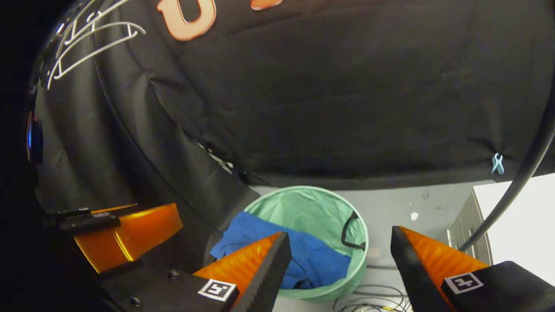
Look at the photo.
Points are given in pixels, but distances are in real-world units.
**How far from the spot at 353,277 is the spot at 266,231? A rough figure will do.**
320 mm

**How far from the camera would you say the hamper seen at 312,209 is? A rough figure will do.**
792 mm

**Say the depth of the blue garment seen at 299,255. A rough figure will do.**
697 mm

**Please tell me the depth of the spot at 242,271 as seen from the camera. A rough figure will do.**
100 mm

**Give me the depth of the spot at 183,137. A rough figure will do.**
1131 mm

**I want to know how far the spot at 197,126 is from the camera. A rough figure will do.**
1161 mm

